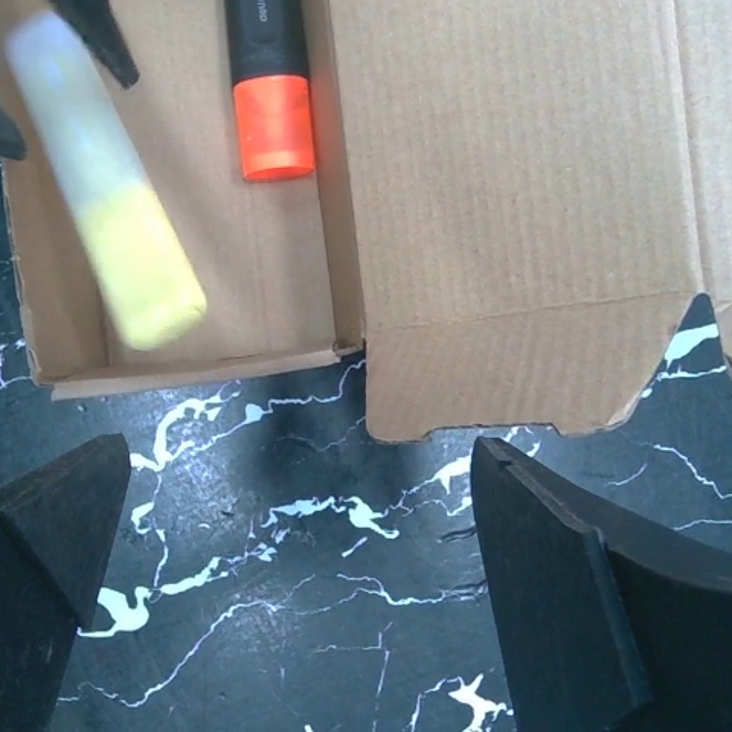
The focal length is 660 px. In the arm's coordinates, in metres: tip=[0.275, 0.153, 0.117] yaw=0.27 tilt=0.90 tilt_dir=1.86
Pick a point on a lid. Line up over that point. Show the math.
Lid: pixel (520, 170)
Spot straight below the gripper: (310, 426)
Error right in the picture ≈ 0.059 m
Error up in the picture ≈ 0.071 m
Picture right, in the arm's axes = (cos(yaw), sin(yaw)) = (cos(0.27), sin(0.27)) = (0.964, 0.267)
Picture up, in the arm's axes = (-sin(yaw), cos(yaw)) = (-0.267, 0.964)
Move = error right · picture right + error up · picture up = 0.059 · (0.964, 0.267) + 0.071 · (-0.267, 0.964) = (0.038, 0.084) m
Target = tip + move = (0.275, 0.153) + (0.038, 0.084) = (0.313, 0.237) m
Distance to move = √(0.038² + 0.084²) = 0.092 m
Already lined up (within 0.02 m)? 0.092 ≥ 0.02, so no
